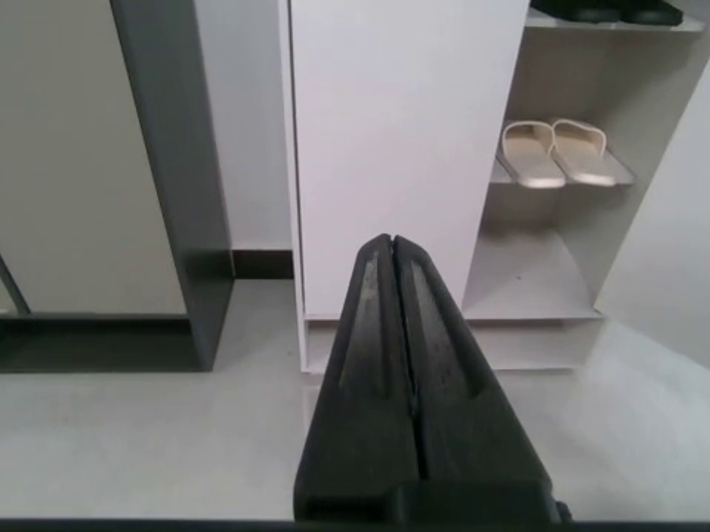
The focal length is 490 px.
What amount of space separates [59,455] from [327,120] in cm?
63.1

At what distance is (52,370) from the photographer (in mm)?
824

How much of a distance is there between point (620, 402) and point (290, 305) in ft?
2.04

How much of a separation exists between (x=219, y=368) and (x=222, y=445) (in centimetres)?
14.5

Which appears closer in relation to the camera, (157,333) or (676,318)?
(676,318)

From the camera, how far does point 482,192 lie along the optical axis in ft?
2.08

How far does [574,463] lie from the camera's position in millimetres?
759

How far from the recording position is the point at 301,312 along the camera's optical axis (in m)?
0.75

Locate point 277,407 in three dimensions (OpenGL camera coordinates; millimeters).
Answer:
(-131, -234, -808)

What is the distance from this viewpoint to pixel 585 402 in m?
0.84

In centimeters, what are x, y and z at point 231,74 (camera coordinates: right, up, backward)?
(-20.1, 30.8, -79.3)

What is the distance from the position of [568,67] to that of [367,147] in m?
0.44

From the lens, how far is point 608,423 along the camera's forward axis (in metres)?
0.81

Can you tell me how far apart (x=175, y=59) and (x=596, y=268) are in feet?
2.27

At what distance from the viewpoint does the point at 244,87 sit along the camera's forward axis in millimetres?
806

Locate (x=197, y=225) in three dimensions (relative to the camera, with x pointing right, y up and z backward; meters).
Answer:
(-0.245, 0.062, -0.756)

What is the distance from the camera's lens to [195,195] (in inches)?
29.68

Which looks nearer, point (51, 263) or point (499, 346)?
point (51, 263)

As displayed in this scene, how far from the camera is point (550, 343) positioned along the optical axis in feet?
2.85

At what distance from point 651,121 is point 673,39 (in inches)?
3.93

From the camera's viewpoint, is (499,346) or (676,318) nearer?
(676,318)
